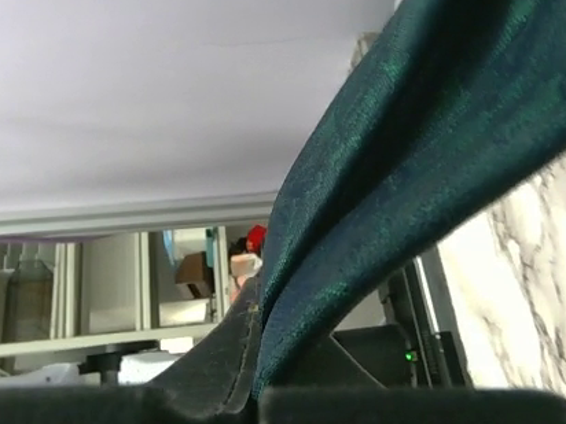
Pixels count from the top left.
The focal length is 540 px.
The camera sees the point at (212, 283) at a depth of 220 cm.
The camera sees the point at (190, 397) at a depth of 7 cm.
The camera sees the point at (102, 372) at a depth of 61 cm.
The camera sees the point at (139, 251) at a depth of 225 cm.
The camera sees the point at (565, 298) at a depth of 24 cm.
